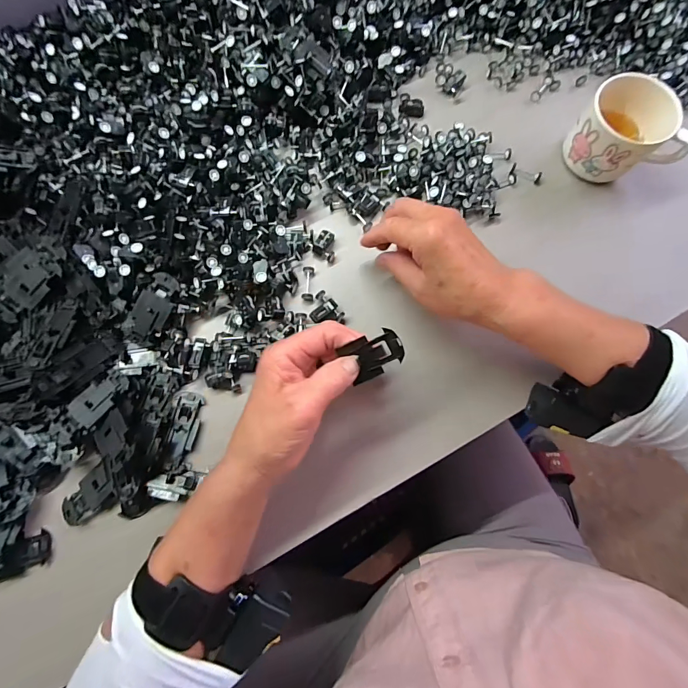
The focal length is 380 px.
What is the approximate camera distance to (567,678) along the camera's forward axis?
22.1 centimetres

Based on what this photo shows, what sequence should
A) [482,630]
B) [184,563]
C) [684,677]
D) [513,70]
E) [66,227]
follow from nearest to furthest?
[684,677] < [184,563] < [482,630] < [66,227] < [513,70]

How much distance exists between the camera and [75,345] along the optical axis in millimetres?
315

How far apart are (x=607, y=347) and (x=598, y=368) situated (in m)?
0.016

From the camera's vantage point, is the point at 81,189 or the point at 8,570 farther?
the point at 81,189

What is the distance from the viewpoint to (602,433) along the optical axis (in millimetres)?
301

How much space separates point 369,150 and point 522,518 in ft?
1.627

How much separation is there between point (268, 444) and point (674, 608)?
26.9cm

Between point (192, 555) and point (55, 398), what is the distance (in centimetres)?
17.0

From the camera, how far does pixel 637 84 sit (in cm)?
33.5

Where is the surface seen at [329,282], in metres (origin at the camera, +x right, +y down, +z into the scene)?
(-0.013, -0.059, 0.355)

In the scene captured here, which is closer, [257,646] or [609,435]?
[257,646]

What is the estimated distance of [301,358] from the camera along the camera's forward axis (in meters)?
0.262

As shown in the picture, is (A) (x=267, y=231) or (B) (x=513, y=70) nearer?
(A) (x=267, y=231)

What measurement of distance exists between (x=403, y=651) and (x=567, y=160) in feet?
1.511

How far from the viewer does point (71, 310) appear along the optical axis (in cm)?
32.1

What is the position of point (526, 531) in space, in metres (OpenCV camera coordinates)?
(0.237, 0.241, 0.502)

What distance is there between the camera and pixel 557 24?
378 mm

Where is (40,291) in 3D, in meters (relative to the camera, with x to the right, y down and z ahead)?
(-0.258, -0.046, 0.322)

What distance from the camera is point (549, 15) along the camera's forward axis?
375 mm

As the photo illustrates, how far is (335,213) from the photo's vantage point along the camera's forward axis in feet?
1.213

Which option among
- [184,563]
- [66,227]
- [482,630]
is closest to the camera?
[184,563]

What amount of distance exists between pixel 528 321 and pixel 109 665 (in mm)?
344
